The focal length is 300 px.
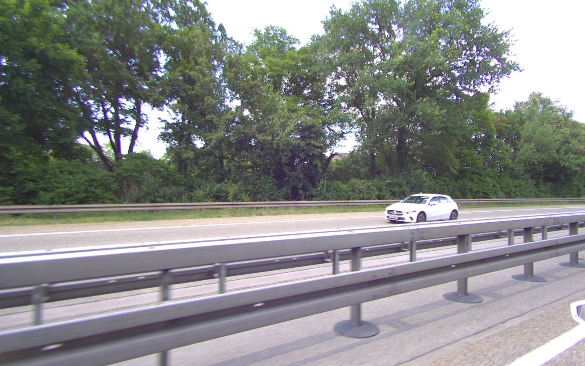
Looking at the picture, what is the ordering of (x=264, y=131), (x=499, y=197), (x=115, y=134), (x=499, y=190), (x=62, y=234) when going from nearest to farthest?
(x=62, y=234)
(x=264, y=131)
(x=115, y=134)
(x=499, y=197)
(x=499, y=190)

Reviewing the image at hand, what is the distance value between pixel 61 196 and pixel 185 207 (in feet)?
18.9

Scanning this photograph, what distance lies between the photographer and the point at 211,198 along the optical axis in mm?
19037

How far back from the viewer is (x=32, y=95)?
1401 cm

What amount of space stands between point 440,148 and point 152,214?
92.1 ft

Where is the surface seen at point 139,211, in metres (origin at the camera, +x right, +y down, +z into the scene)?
(-7.83, 1.27, 15.13)

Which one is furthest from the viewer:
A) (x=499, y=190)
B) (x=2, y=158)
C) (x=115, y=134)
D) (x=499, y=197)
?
(x=499, y=190)

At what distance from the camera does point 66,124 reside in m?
14.9

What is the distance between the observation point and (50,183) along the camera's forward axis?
14.6 meters

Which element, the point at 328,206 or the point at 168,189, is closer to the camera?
the point at 168,189

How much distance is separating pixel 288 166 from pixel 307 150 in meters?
1.77

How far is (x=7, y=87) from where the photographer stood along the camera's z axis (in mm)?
12808

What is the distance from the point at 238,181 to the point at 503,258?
16.3 metres

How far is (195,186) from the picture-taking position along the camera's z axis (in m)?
19.1

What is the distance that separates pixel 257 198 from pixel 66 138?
1125 cm

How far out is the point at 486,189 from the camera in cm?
3346

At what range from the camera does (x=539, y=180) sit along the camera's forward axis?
1588 inches

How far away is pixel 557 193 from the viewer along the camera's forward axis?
42023mm

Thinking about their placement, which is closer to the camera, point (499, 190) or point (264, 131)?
point (264, 131)

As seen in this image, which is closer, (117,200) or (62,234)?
(62,234)

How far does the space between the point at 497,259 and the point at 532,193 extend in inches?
1729

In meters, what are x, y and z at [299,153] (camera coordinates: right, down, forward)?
(0.32, -2.16, 21.50)

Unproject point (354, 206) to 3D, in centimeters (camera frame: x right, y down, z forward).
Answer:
(426, 146, 2145)
